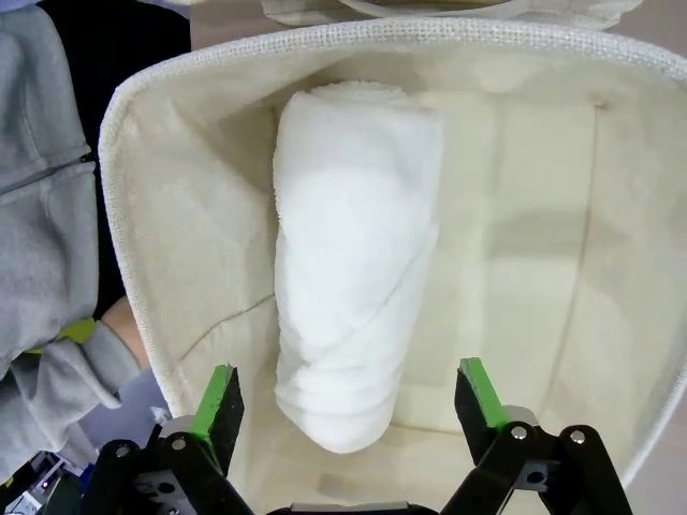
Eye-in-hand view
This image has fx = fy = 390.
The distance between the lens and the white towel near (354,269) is 19 centimeters.
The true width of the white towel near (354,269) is 8 centimeters.
